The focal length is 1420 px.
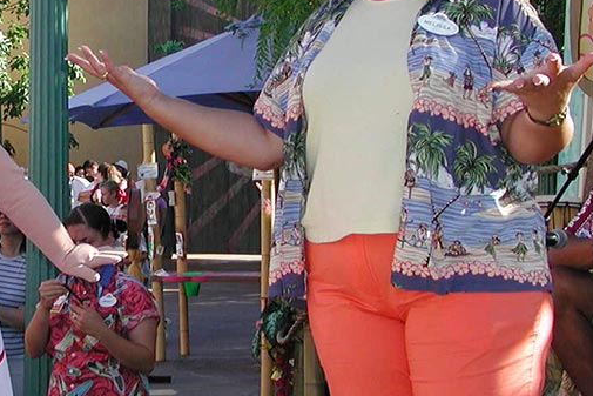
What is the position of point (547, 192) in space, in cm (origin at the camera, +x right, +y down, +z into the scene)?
(116, -2, 674)

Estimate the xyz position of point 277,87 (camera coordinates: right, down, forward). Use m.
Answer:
(-0.04, -0.22, 2.90)

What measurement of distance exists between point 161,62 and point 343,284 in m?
8.56

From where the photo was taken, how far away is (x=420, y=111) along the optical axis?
8.61 feet

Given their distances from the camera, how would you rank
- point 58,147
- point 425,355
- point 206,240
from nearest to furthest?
point 425,355 → point 58,147 → point 206,240

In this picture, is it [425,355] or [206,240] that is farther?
[206,240]

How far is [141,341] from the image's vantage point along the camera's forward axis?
200 inches

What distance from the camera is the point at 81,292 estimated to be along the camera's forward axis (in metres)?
5.03

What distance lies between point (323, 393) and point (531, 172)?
341 cm

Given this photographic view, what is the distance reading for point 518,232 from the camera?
2.63m

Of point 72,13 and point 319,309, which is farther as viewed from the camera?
point 72,13

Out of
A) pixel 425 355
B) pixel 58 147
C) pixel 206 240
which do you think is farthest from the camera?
pixel 206 240

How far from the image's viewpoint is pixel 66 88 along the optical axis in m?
5.22

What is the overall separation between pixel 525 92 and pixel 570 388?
231cm

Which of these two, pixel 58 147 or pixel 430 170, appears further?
pixel 58 147

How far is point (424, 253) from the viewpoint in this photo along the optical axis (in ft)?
8.33

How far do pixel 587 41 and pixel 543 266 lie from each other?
9.63 ft

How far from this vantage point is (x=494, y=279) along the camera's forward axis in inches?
101

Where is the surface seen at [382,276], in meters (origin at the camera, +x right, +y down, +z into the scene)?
(0.16, 0.15, 2.63)

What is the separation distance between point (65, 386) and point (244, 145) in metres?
2.55

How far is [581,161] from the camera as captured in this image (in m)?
3.28

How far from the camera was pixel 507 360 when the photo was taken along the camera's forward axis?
257 centimetres

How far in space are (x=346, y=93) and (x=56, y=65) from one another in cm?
261
